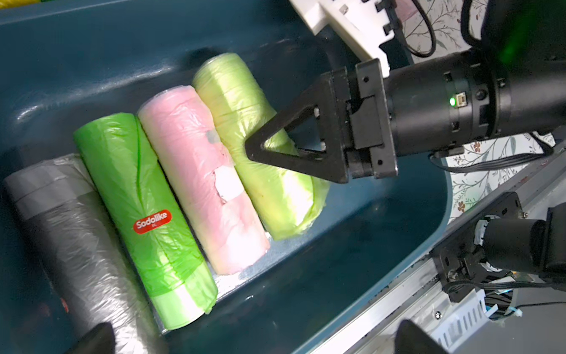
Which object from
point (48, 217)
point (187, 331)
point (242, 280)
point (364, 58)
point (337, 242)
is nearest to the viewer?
point (48, 217)

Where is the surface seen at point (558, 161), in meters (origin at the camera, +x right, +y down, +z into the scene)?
(0.486, -0.026, 0.562)

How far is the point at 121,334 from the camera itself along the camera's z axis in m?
0.17

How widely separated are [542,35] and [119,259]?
0.25m

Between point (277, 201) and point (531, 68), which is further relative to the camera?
point (277, 201)

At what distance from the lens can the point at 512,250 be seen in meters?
0.37

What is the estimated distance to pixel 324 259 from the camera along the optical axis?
0.933 ft

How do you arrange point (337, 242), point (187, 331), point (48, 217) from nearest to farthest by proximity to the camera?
point (48, 217), point (187, 331), point (337, 242)

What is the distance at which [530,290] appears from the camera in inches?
18.82

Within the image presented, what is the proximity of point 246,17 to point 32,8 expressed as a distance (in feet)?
0.51

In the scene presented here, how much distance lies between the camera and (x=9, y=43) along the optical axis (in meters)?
0.14

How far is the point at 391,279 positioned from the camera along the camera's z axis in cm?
24.6

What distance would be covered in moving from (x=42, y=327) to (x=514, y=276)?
1.830 feet

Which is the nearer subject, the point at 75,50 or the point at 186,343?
the point at 75,50

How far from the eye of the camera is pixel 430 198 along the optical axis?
302 mm

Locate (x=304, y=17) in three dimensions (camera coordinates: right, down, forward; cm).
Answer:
(1.4, -10.3, 19.7)

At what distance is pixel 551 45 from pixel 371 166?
0.300 feet

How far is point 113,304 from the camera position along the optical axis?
0.559 ft

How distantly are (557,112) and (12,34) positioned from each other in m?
0.30

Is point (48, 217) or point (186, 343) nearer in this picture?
point (48, 217)

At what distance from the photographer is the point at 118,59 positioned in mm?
205

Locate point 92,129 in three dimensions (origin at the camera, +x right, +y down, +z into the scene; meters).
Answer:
(-0.123, -0.029, 0.169)

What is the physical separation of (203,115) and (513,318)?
20.28 inches
